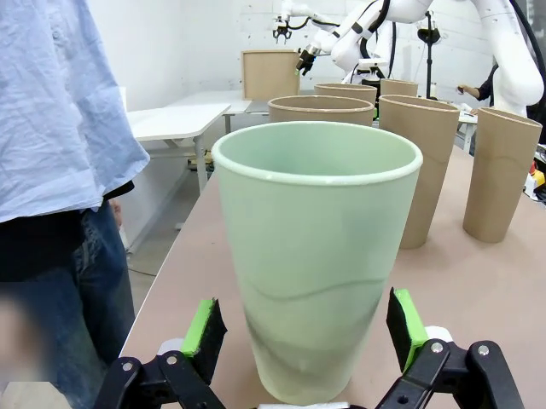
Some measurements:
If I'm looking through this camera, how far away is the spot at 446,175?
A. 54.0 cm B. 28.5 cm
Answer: A
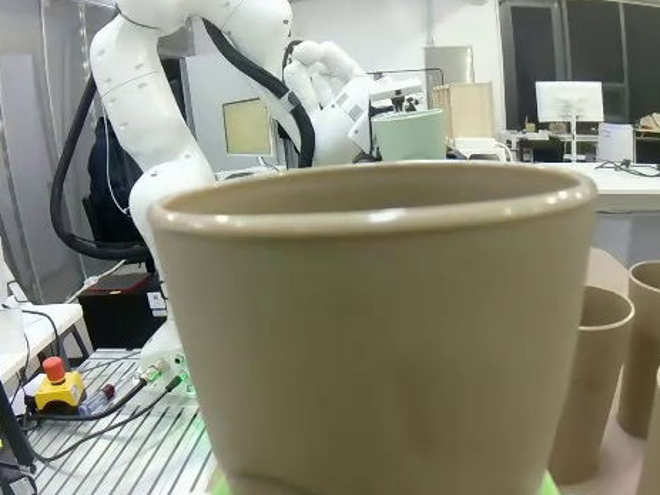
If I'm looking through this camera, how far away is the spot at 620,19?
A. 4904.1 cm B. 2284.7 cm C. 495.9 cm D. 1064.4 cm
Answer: C
